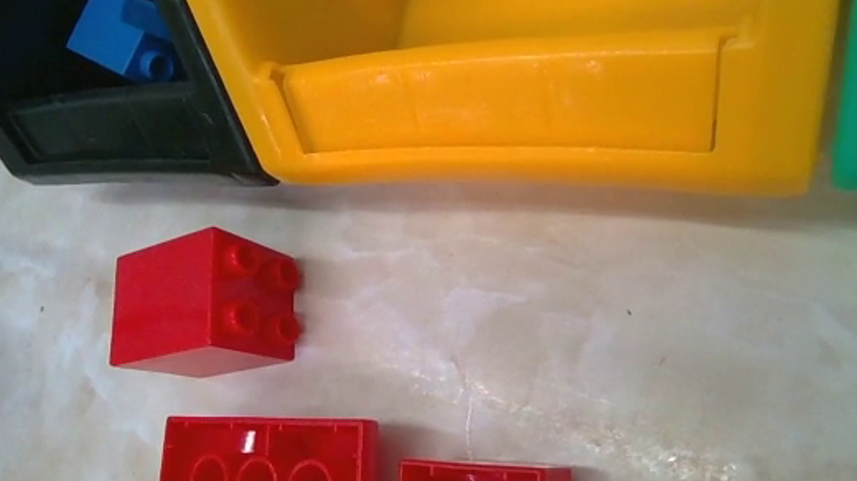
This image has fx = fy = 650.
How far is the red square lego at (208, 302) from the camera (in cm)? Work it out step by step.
Actual span ≈ 4.9 cm
Edge pixels: (114, 302), (294, 302)
Span in pixels = 294 − 114 = 180 px
Distance = focal length × actual span ÷ span in pixels = 650 × 4.9 ÷ 180 = 17.7 cm
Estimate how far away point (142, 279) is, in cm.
17.6
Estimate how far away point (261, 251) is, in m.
0.18
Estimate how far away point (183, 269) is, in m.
0.17
